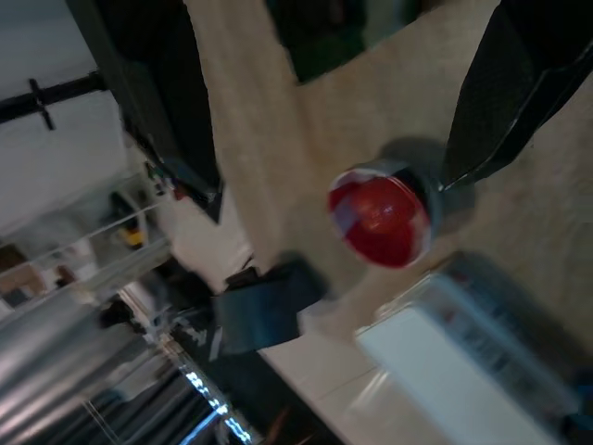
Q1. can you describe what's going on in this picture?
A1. it's a blurry, tilted view down at a tan tabletop, with two dark gripper fingers coming in from the top. a small round vessel with a red inside sits between them, near a white boxy item and a dark rounded object. off to the left there's a cluttered room with what look like shelves and a strip of bright lights.

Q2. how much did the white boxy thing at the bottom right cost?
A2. i can't tell what it cost from a photo.

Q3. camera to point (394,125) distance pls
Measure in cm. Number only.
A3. 40.5

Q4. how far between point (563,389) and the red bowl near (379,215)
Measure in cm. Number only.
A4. 24.9

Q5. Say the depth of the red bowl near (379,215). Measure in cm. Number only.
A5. 43.1

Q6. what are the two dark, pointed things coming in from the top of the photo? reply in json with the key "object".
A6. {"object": "gripper fingers"}

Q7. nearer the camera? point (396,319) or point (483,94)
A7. point (483,94)

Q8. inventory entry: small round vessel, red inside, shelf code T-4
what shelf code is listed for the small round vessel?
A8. the shelf code listed is T-4.

